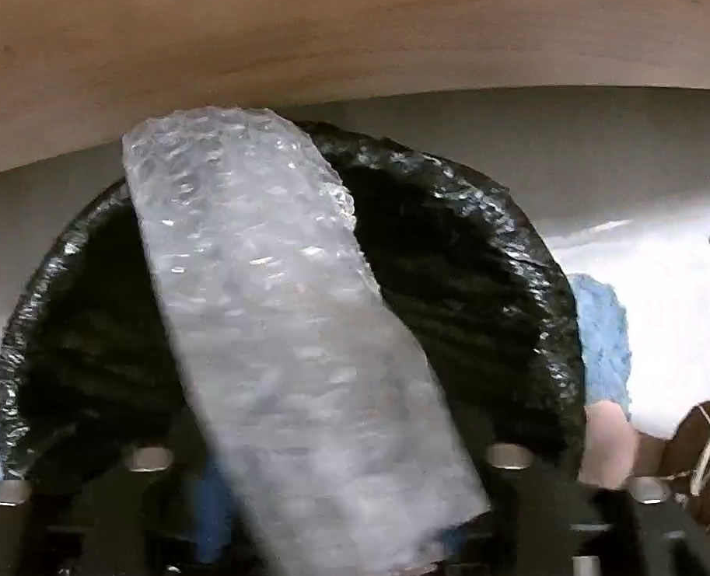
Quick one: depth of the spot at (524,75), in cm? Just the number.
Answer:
21.5
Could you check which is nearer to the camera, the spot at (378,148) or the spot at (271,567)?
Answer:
spot at (271,567)
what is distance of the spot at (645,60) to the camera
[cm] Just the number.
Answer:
20.9
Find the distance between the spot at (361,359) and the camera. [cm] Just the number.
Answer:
8.6
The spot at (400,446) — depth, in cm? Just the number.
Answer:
7.6
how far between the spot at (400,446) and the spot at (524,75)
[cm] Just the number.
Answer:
20.7
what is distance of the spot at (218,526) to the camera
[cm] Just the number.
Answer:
6.7
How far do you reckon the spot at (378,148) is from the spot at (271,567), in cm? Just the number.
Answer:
17.6
